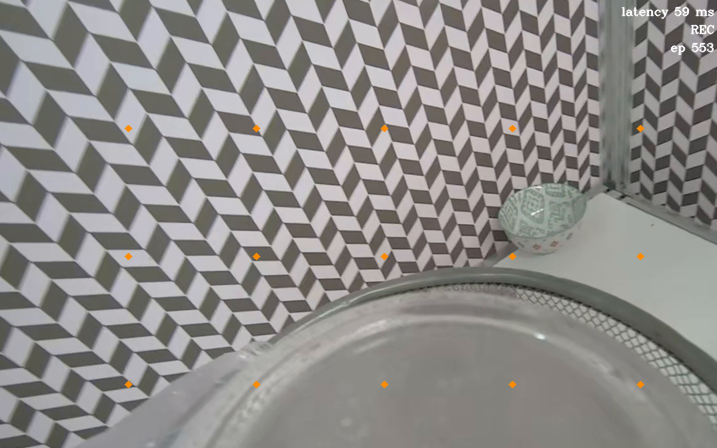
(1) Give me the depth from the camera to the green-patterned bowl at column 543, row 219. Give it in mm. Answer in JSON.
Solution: {"value_mm": 500}
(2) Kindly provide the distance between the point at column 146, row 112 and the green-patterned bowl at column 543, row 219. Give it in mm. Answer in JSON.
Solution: {"value_mm": 427}
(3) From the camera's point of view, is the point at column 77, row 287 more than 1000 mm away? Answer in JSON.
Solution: {"value": false}
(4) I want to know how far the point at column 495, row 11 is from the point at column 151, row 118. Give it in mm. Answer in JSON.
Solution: {"value_mm": 325}
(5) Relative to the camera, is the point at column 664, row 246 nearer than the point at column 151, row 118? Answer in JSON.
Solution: {"value": false}
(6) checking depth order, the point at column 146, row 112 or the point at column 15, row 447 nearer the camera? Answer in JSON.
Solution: {"value": "point at column 146, row 112"}
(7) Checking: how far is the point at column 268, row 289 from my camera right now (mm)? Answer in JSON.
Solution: {"value_mm": 453}
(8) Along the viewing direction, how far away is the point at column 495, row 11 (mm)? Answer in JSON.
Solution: {"value_mm": 417}
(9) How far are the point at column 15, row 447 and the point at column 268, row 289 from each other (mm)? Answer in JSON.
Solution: {"value_mm": 273}
